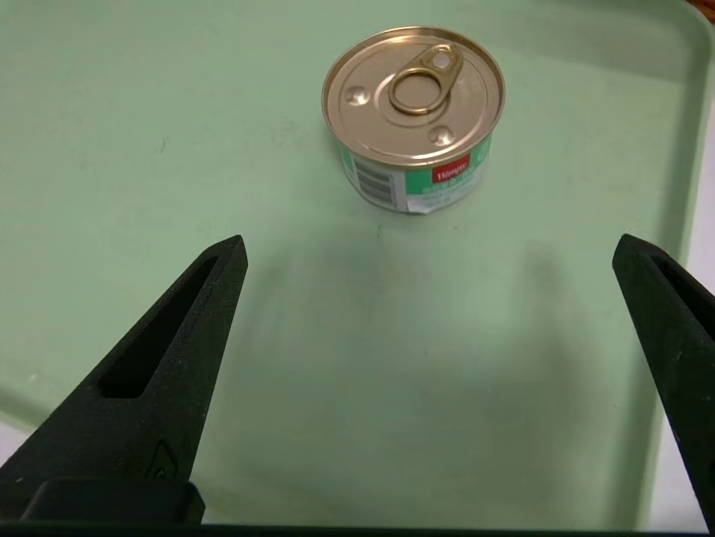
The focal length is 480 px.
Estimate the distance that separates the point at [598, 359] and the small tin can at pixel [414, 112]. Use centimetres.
They're about 10.9 centimetres apart.
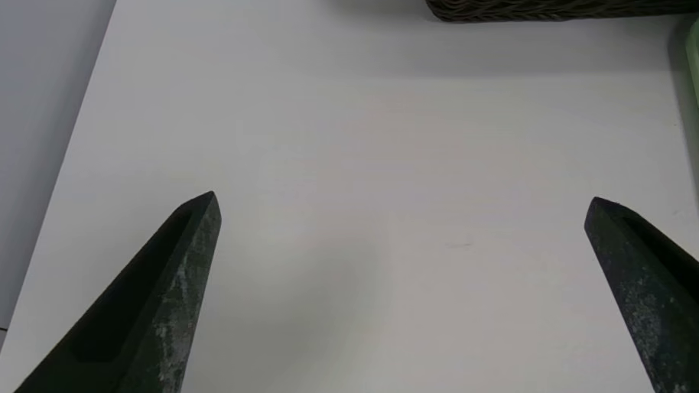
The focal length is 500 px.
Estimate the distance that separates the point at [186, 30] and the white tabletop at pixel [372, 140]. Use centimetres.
They're about 18.3 centimetres apart.
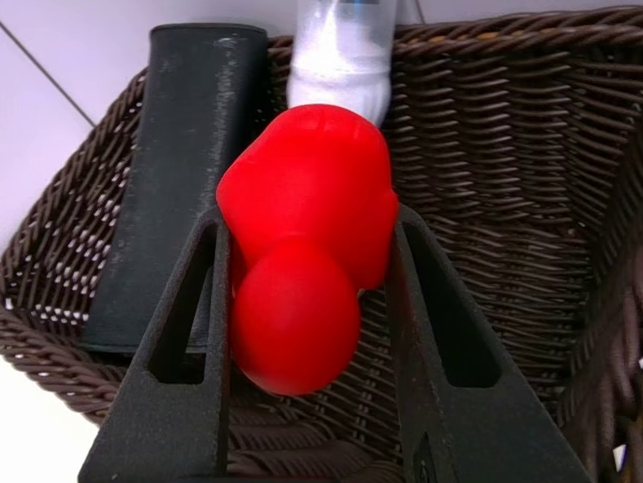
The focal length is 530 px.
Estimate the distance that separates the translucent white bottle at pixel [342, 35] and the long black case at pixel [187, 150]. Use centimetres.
They're about 8.7 centimetres apart.
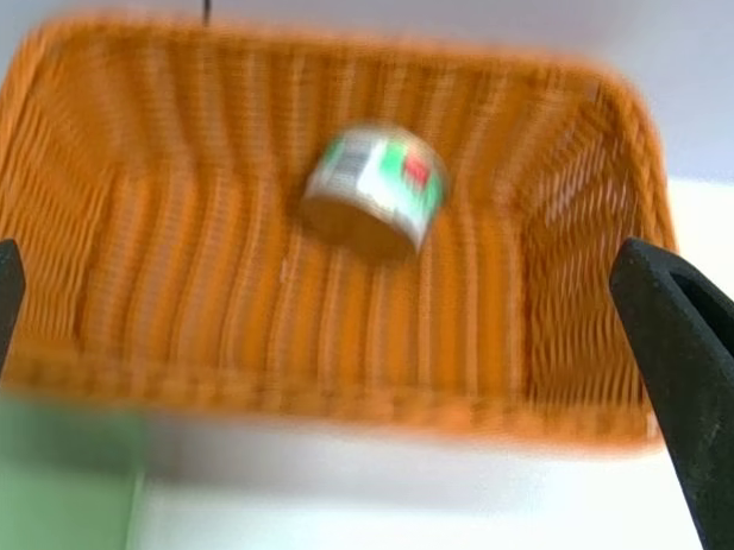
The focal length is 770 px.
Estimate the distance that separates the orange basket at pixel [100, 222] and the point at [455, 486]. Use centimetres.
They're about 22.3 centimetres apart.
